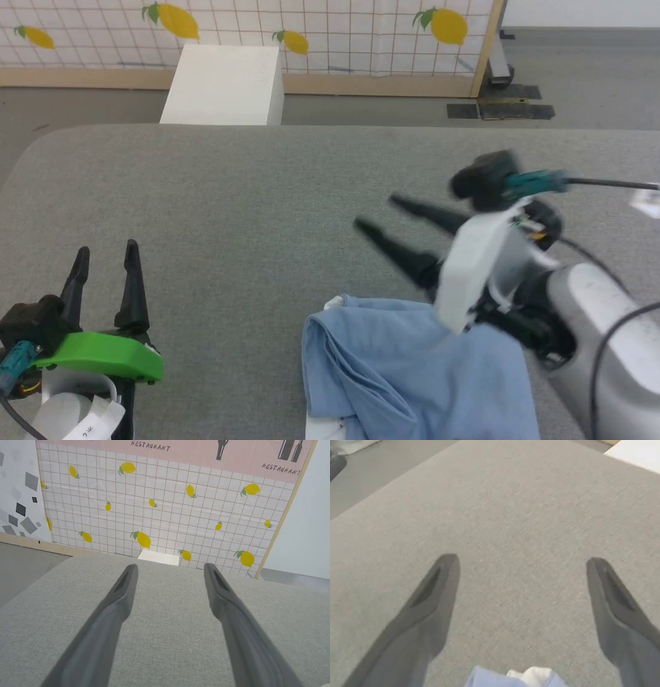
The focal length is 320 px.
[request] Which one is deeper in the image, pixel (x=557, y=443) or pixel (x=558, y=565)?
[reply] pixel (x=557, y=443)
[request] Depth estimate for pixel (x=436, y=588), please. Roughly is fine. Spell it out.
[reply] ten centimetres
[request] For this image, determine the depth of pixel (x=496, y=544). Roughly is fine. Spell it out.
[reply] thirty-nine centimetres
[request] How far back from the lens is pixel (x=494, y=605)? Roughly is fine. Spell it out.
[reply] thirty-four centimetres
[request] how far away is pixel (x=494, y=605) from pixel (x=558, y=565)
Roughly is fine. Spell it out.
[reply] eight centimetres
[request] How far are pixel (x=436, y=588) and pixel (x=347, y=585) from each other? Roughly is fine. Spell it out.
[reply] thirty-seven centimetres
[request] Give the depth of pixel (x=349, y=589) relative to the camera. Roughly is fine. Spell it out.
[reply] forty-two centimetres
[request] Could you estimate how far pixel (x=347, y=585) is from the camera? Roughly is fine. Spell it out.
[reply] forty-three centimetres
